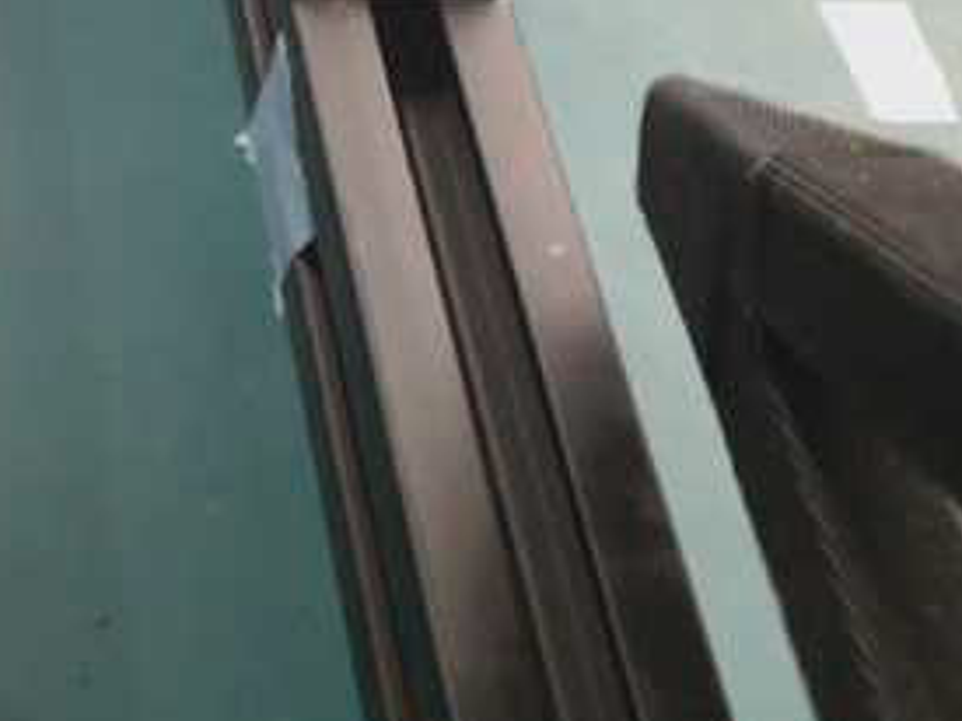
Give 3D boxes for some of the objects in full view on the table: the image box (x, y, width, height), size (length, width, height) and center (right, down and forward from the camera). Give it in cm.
white tape piece: [234, 38, 81, 263], [1.7, 0.2, 2.9], [-2.0, -1.0, 19.6] cm

